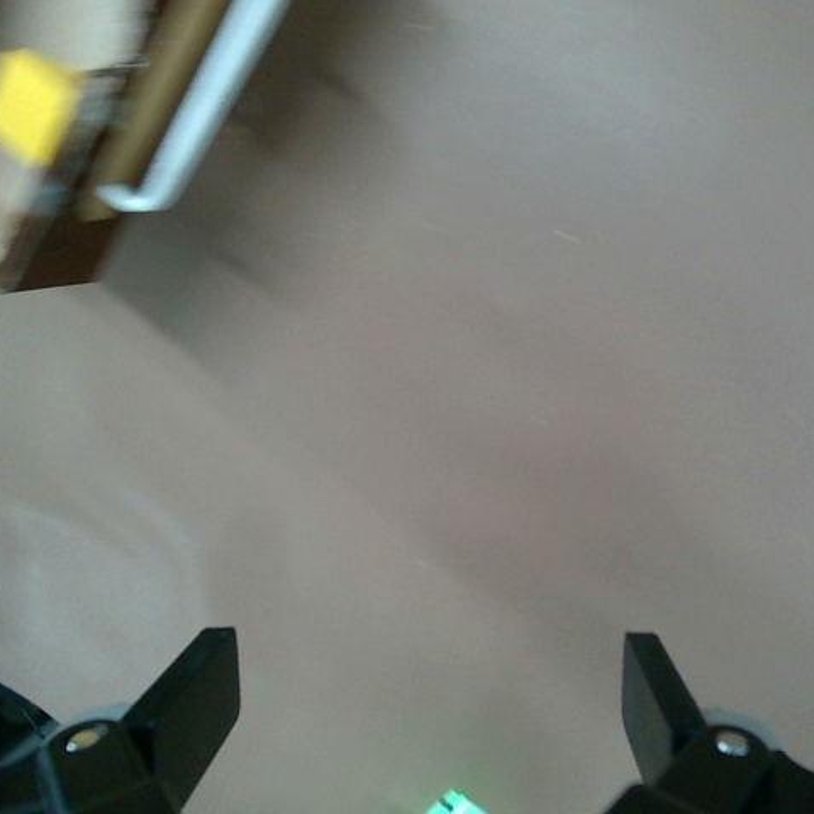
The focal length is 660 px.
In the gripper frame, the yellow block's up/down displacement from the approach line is 8.3 in up.
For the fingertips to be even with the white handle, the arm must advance 10.1 in.
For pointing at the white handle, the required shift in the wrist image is up.
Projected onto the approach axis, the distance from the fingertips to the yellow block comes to 9.6 in.
